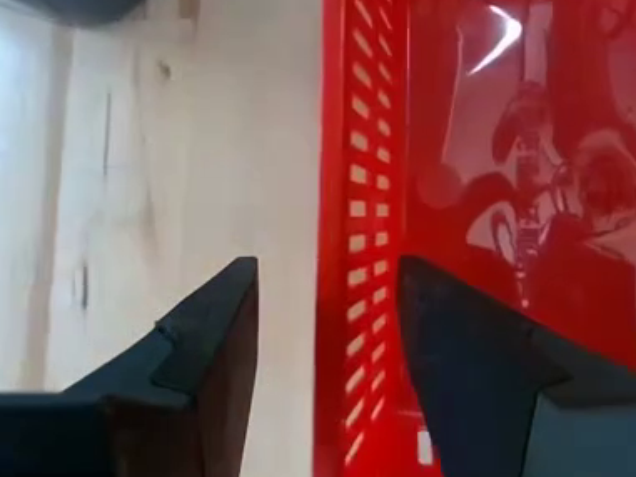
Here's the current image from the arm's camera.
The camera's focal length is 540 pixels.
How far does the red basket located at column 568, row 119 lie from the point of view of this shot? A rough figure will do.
From the look of it, the red basket located at column 568, row 119 is 138 mm from the camera.
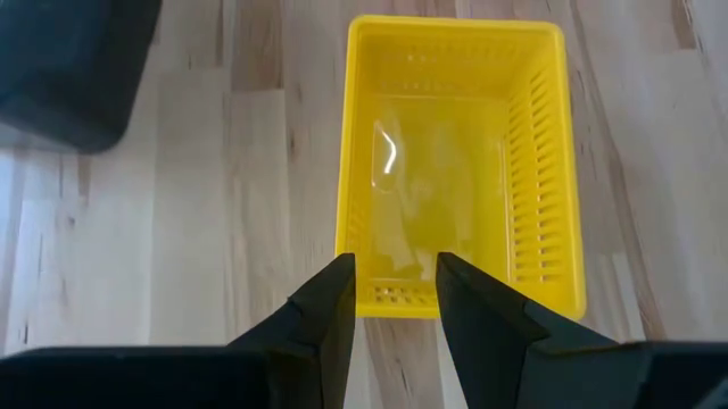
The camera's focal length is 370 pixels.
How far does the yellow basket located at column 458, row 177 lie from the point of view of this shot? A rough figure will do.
From the look of it, the yellow basket located at column 458, row 177 is 247 mm from the camera.
